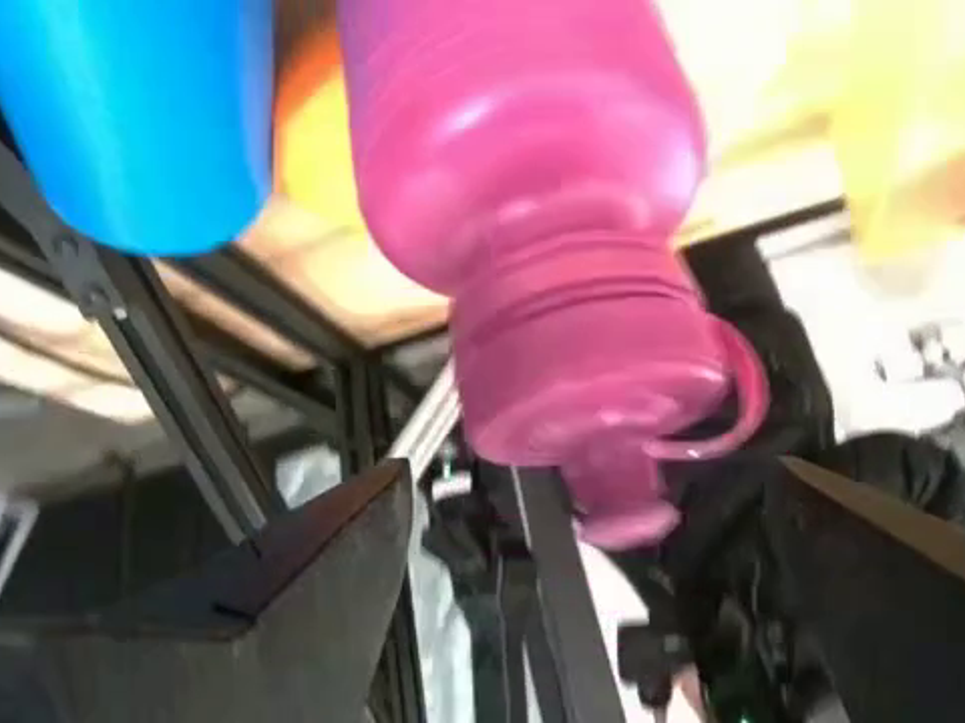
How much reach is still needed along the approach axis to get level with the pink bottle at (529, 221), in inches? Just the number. 0.8
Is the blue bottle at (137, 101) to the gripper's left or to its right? left
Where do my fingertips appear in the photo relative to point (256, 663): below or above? above
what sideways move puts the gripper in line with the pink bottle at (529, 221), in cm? left 1.1
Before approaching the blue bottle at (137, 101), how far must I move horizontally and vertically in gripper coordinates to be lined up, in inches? left 4.4 / up 2.5
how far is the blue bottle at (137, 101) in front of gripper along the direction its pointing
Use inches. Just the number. 3.2
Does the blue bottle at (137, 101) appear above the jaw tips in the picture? yes
